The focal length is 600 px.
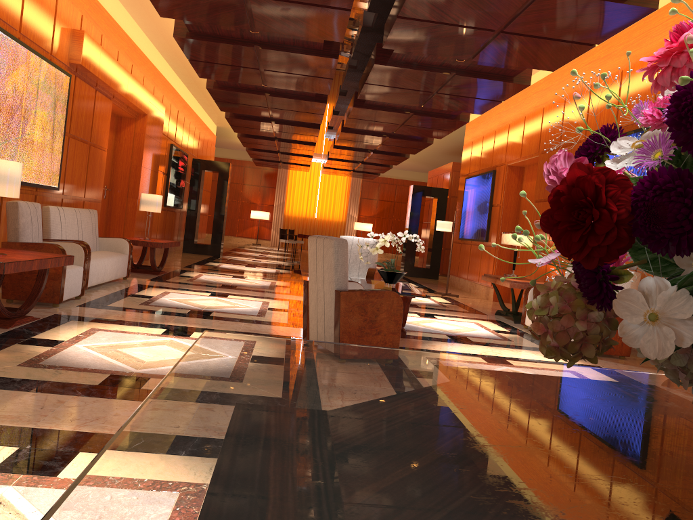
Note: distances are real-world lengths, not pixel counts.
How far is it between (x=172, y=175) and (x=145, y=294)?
24.1 ft

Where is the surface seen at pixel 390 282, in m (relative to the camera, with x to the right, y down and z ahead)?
(0.48, 0.50, 6.47)

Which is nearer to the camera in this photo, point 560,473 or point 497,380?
point 560,473

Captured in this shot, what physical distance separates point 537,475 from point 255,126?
46.2 feet

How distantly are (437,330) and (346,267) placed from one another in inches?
106

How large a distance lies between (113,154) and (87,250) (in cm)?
468

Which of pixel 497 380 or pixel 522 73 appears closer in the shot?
pixel 497 380

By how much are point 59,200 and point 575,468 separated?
26.3 feet

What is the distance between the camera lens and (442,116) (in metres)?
11.0

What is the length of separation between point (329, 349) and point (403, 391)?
1.09 feet

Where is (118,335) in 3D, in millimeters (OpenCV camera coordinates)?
(-1810, 788, 4751)

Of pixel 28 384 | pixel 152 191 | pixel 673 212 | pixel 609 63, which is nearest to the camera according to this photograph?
pixel 673 212

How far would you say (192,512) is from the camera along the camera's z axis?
0.54 m

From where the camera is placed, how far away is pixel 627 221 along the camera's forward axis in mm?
618

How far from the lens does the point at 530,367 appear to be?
1408mm

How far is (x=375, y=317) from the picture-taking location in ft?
15.1

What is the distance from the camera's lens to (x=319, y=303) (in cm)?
484

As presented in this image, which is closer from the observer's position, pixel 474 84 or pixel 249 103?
pixel 474 84

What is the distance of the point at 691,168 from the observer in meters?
0.76

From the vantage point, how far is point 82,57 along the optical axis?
753 cm

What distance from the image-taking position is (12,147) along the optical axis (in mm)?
6185

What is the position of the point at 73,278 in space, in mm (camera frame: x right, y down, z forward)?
(-2699, 421, 5928)

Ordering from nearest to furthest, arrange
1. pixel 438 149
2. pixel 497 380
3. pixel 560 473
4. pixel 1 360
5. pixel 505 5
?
pixel 560 473
pixel 497 380
pixel 1 360
pixel 505 5
pixel 438 149
